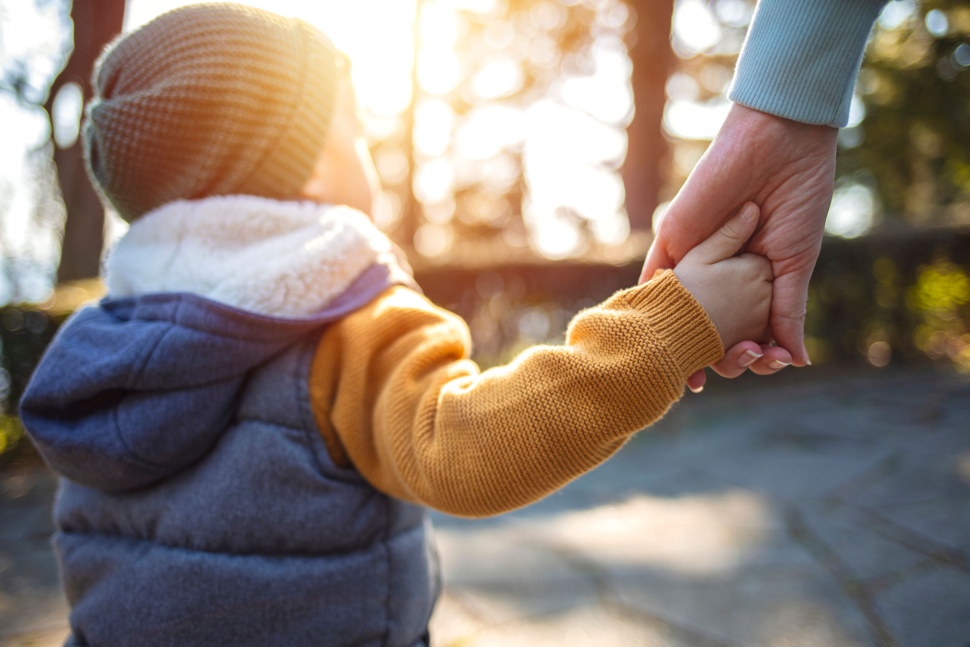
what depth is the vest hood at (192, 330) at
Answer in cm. 39.0 centimeters.
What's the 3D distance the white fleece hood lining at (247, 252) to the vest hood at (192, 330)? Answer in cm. 6.5 centimeters.
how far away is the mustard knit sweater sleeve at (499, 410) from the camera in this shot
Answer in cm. 33.9 centimeters.
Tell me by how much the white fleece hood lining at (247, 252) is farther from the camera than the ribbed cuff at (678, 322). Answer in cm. 9.8 centimeters.
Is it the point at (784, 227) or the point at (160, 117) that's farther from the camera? The point at (160, 117).
